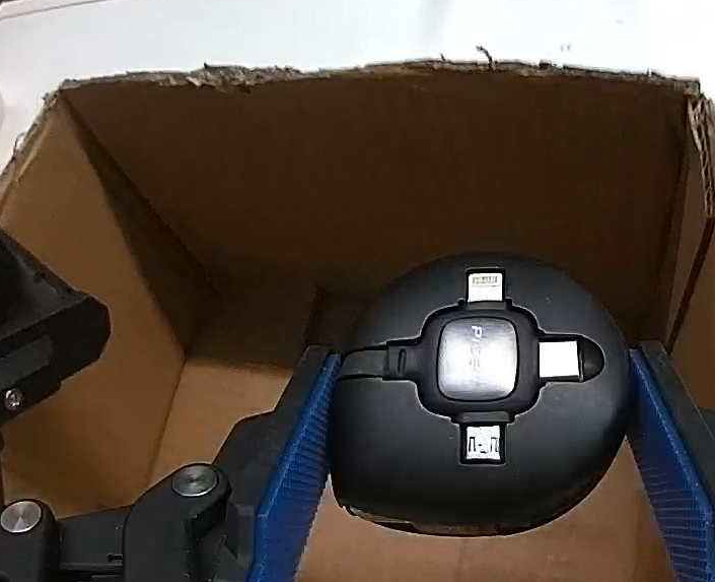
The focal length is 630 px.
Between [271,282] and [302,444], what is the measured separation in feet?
0.706

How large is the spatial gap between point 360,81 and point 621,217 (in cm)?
9.2

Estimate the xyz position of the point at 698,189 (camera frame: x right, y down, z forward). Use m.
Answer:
(0.084, -0.024, 0.137)

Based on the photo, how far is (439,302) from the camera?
10.7 centimetres

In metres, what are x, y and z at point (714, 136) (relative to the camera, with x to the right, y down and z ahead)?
(0.083, -0.035, 0.126)

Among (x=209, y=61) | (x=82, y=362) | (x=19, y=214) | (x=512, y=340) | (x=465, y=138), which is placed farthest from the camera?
(x=209, y=61)

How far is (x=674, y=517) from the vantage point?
7.7 centimetres

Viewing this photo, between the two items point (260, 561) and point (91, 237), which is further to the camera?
point (91, 237)

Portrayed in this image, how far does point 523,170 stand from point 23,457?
0.213m

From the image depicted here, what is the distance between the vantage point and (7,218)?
20.0 centimetres

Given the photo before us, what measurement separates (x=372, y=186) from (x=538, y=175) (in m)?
0.057

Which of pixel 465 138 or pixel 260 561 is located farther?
pixel 465 138

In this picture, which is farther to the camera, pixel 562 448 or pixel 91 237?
pixel 91 237

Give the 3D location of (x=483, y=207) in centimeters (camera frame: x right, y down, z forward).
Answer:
(4.1, -2.7, 20.1)

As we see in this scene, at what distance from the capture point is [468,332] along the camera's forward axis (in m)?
0.100

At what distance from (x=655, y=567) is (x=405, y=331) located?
0.489 ft

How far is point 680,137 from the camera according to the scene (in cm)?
14.8

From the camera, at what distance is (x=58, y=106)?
0.212 metres

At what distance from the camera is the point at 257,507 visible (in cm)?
7.6

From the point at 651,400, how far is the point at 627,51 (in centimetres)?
31.9

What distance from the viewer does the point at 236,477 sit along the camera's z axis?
8.2 centimetres

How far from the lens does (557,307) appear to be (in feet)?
0.323

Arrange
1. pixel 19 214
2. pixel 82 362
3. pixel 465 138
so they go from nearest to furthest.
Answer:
pixel 82 362 < pixel 465 138 < pixel 19 214
